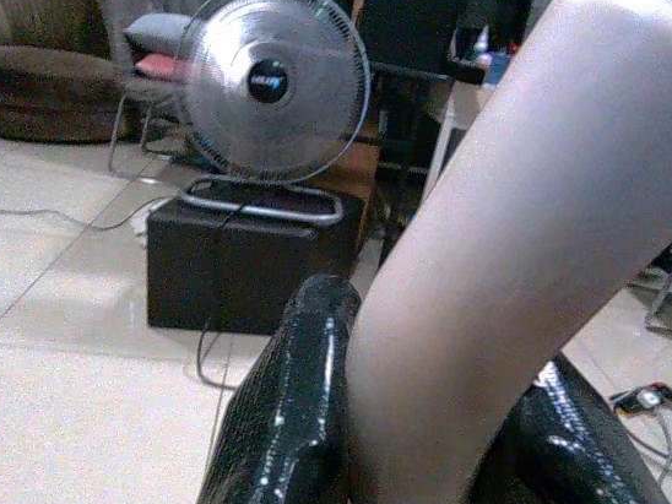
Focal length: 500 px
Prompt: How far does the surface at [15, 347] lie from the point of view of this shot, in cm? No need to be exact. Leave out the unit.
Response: 104

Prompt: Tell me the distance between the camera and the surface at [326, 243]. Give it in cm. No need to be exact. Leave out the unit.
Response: 118

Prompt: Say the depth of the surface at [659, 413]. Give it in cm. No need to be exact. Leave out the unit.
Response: 115

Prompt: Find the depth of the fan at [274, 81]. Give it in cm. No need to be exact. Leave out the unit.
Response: 105

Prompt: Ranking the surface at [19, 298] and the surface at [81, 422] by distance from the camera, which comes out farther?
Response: surface at [19, 298]

